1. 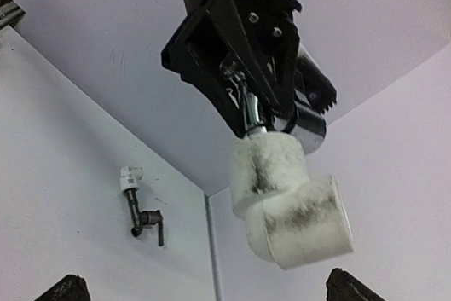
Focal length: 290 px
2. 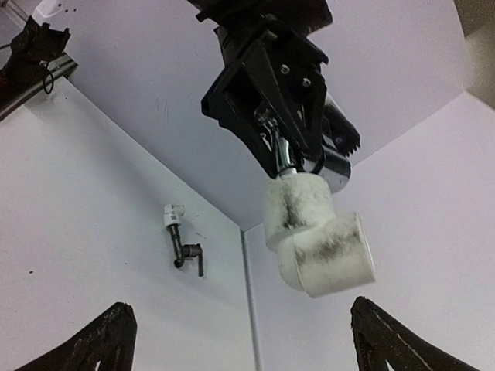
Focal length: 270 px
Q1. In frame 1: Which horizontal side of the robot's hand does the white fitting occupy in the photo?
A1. right

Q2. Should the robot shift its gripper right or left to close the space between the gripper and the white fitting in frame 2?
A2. right

